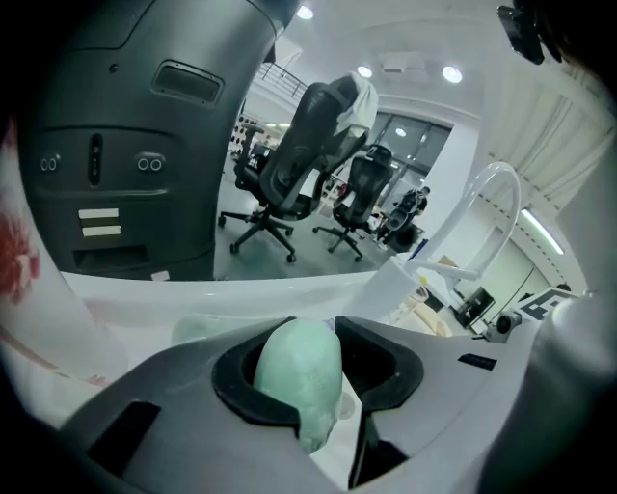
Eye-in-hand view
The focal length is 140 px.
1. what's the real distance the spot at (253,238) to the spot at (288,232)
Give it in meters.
0.38m
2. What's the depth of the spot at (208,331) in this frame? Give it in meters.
0.10m
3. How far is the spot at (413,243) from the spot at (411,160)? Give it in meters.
2.99m
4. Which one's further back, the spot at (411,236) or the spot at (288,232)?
the spot at (411,236)
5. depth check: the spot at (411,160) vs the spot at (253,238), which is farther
the spot at (411,160)
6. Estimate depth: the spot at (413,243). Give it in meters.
3.08m
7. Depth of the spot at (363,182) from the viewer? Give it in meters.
1.30m
